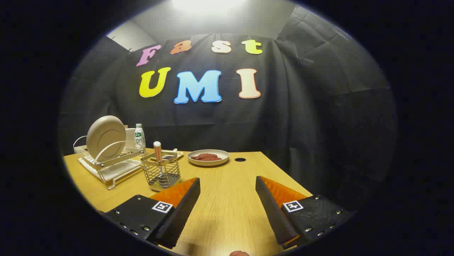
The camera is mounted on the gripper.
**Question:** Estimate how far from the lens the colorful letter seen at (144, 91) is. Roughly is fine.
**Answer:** 733 mm

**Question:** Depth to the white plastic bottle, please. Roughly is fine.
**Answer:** 489 mm

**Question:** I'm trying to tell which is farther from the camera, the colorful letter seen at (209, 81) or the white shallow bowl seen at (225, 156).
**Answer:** The colorful letter

